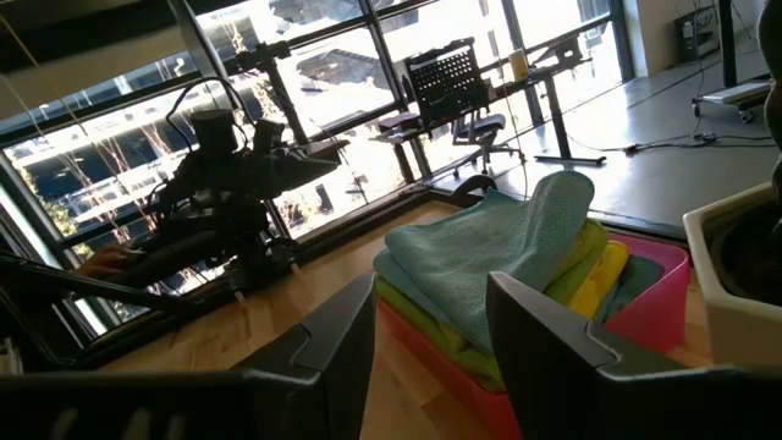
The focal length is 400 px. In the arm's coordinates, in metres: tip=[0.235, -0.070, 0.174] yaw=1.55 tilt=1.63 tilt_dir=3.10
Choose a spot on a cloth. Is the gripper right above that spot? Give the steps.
Cloth: pixel (604, 275)
Going straight down, the gripper lands: below the picture
Offset right in the picture ≈ 0.117 m
Offset up in the picture ≈ 0.188 m
Picture right, in the arm's axes = (cos(yaw), sin(yaw)) = (cos(1.55), sin(1.55)) = (0.021, 1.000)
Picture up, in the arm's axes = (-sin(yaw), cos(yaw)) = (-1.000, 0.021)
Move = offset right × picture right + offset up × picture up = 0.117 × (0.021, 1.000) + 0.188 × (-1.000, 0.021) = (-0.186, 0.121) m
New position = tip + move = (0.235, -0.070) + (-0.186, 0.121) = (0.049, 0.051) m
Distance to move = √((-0.186)² + 0.121²) = 0.222 m
Lined up (within 0.02 m)? 0.222 ≥ 0.02, so no
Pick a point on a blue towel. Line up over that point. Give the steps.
Blue towel: pixel (508, 236)
Going straight down, the gripper lands: below the picture
Offset right in the picture ≈ 0.060 m
Offset up in the picture ≈ 0.231 m
Picture right, in the arm's axes = (cos(yaw), sin(yaw)) = (cos(1.55), sin(1.55)) = (0.021, 1.000)
Picture up, in the arm's axes = (-sin(yaw), cos(yaw)) = (-1.000, 0.021)
Move = offset right × picture right + offset up × picture up = 0.060 × (0.021, 1.000) + 0.231 × (-1.000, 0.021) = (-0.230, 0.065) m
New position = tip + move = (0.235, -0.070) + (-0.230, 0.065) = (0.005, -0.005) m
Distance to move = √((-0.230)² + 0.065²) = 0.239 m
Lined up before the move (within 0.02 m)? 0.239 ≥ 0.02, so no
